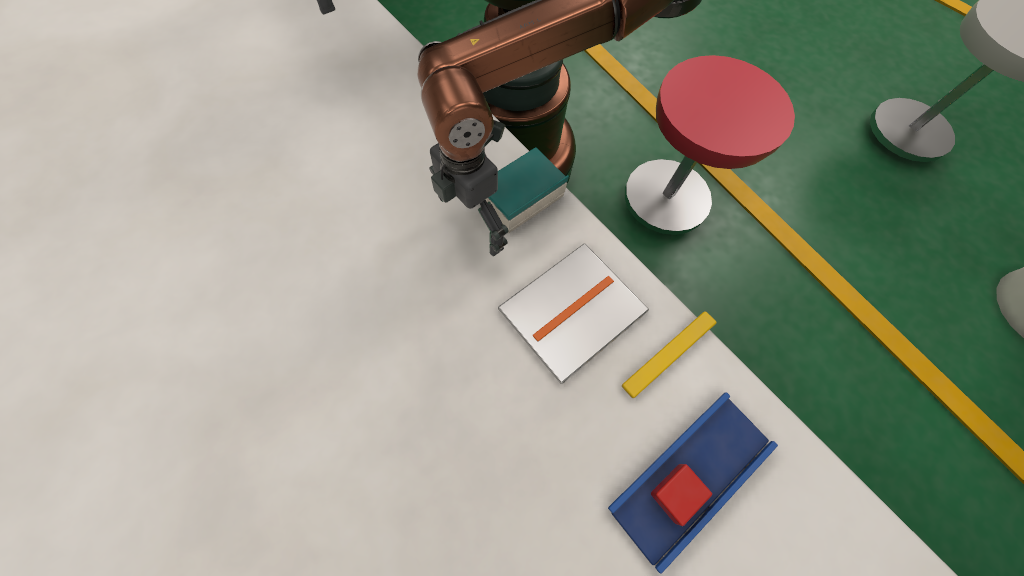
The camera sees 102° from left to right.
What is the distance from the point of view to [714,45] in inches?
87.29

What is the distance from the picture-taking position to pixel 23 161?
867mm

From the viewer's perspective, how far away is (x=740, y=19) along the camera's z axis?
230.5 cm

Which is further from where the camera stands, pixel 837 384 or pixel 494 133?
pixel 837 384

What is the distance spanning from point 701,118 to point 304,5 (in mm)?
1154

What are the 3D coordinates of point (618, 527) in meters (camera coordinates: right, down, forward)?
(0.164, 0.369, 0.644)

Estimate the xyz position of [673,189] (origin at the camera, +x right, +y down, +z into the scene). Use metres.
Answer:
(0.651, -0.397, 1.686)

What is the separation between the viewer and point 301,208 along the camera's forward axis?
84.6 cm

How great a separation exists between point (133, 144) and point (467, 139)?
84.7 cm

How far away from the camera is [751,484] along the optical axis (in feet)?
2.212

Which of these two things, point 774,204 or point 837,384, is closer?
point 837,384

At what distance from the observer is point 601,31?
548 millimetres

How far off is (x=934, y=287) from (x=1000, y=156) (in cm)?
90.8

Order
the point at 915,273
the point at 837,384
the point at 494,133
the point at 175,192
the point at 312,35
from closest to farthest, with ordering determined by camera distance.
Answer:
the point at 494,133 < the point at 175,192 < the point at 312,35 < the point at 837,384 < the point at 915,273

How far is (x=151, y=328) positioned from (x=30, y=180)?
1.512ft

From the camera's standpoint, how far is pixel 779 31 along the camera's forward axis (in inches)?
89.66

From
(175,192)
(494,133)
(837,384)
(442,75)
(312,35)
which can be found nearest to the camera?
(442,75)

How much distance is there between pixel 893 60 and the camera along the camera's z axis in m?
2.218

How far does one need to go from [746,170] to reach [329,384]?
1.949 meters

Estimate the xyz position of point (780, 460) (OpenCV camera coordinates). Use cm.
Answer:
(44.3, 28.5, 69.0)

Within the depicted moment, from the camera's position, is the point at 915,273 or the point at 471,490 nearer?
the point at 471,490

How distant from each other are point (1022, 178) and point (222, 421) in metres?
3.186

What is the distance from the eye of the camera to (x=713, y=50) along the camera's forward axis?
2202mm
